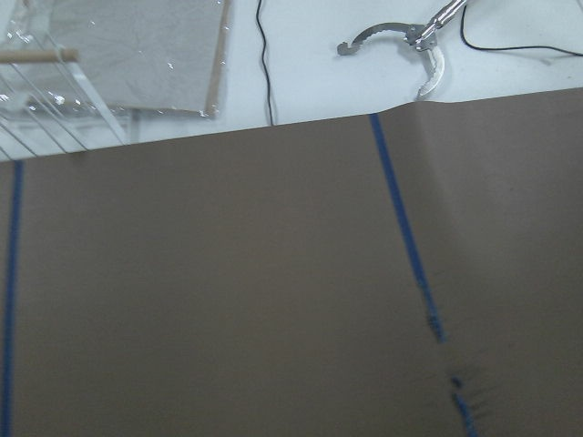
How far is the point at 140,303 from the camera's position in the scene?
0.414 m

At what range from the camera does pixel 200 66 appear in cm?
63.9

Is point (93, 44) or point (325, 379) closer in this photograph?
point (325, 379)

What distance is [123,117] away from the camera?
2.008 ft

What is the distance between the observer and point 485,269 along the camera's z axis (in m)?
0.414

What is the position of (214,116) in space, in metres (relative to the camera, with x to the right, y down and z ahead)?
(-0.112, -0.151, 0.613)

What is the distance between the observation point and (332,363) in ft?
1.271

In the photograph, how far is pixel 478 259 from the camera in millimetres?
418

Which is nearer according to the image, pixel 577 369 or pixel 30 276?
pixel 577 369

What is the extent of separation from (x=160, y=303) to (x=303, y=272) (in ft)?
0.469

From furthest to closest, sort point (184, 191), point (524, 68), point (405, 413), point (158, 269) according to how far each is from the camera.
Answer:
point (524, 68)
point (184, 191)
point (158, 269)
point (405, 413)

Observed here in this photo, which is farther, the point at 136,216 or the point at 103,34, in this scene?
the point at 103,34

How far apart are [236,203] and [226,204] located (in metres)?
0.011

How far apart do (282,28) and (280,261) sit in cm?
42.5

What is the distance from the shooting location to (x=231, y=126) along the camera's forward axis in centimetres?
60.8

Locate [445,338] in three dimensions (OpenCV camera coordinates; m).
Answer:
(0.142, 0.109, 0.392)

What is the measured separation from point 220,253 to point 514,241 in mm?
295

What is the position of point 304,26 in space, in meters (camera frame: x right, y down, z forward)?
(0.020, -0.308, 0.672)

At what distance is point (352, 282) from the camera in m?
0.414

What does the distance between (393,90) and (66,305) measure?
50.3 cm

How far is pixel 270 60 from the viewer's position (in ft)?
2.128

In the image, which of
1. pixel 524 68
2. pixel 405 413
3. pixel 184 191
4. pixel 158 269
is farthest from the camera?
pixel 524 68

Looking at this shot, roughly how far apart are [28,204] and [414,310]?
0.418 metres
